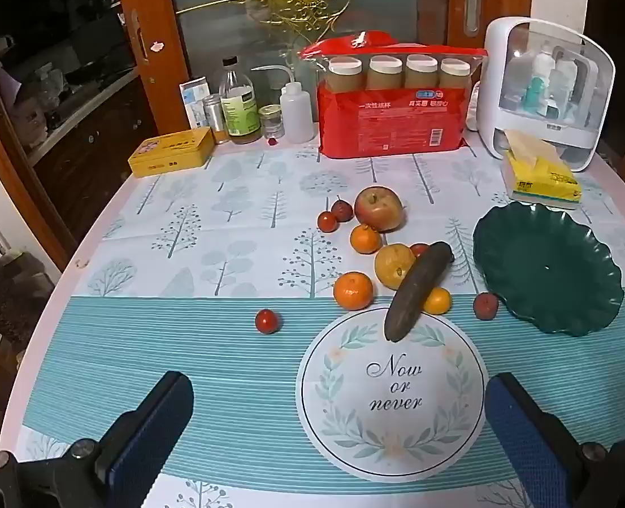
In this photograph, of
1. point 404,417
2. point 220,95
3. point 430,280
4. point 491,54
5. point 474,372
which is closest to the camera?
point 404,417

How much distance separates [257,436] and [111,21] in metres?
2.44

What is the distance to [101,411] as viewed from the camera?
336 millimetres

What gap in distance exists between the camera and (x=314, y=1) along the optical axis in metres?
0.60

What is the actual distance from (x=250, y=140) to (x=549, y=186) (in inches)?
23.96

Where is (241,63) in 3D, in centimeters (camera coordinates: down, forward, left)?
(-39.7, 63.7, 15.3)

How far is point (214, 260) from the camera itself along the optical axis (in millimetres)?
491

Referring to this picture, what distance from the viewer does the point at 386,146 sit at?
2.051 feet

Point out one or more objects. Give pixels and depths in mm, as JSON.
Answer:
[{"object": "yellow tin", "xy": [171, 151], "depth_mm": 673}, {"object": "red package", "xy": [390, 117], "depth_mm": 573}, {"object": "red apple", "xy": [379, 208], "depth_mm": 457}, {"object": "white storage box", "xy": [546, 88], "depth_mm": 526}, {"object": "empty dark green scalloped plate", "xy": [547, 268], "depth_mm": 406}, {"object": "largest", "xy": [353, 290], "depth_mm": 387}]

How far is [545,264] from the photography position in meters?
0.41

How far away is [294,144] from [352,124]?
0.17 metres

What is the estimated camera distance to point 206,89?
0.73 metres

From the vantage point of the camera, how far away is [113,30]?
1622mm

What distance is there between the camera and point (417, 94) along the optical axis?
53.9cm

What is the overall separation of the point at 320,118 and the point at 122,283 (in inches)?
17.05

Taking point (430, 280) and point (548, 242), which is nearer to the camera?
point (430, 280)

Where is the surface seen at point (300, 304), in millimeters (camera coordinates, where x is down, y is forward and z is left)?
(62, 421, 14)

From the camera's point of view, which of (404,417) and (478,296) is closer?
(404,417)
